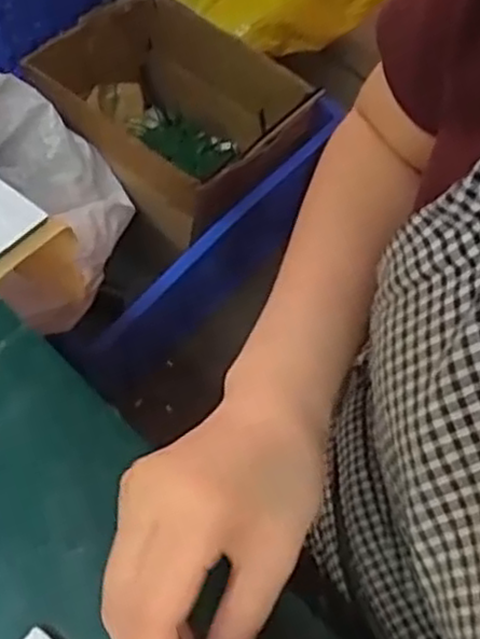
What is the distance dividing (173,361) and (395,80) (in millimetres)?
783

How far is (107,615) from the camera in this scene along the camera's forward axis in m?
0.26

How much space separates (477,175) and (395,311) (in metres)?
0.07

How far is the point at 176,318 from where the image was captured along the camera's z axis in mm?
1013

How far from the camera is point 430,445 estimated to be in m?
0.26

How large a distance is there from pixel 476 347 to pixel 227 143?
1045 millimetres

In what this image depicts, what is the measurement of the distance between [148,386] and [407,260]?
2.662ft

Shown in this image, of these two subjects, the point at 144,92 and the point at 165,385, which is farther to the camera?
the point at 144,92

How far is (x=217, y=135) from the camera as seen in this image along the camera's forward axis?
1.25m

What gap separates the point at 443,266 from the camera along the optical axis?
0.880 feet

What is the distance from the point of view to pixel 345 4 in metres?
1.26

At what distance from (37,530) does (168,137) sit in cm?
100.5

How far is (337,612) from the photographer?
0.41m

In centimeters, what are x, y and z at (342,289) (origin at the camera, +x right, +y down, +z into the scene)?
(4.9, -1.5, 36.4)

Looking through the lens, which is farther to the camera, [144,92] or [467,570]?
[144,92]

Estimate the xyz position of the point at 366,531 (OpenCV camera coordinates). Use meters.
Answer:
(0.065, 0.110, 0.404)

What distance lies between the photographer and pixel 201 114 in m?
1.24

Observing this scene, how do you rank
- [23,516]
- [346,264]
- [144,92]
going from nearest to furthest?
[23,516] → [346,264] → [144,92]

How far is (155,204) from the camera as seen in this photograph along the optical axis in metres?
1.01

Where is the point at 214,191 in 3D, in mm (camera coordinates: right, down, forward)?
(-33, -161, 938)

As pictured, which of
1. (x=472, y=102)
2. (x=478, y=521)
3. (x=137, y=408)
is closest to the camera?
(x=478, y=521)

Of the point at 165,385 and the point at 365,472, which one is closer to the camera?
the point at 365,472

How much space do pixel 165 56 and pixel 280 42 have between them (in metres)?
0.20
